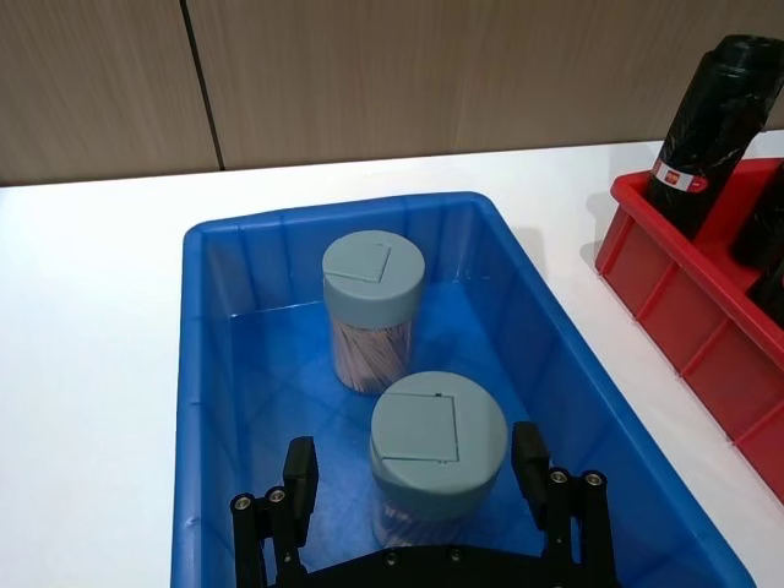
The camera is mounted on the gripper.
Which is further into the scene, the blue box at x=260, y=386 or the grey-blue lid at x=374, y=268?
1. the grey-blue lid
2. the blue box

2. the blue box

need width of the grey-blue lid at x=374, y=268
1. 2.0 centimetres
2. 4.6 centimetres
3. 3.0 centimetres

2. 4.6 centimetres

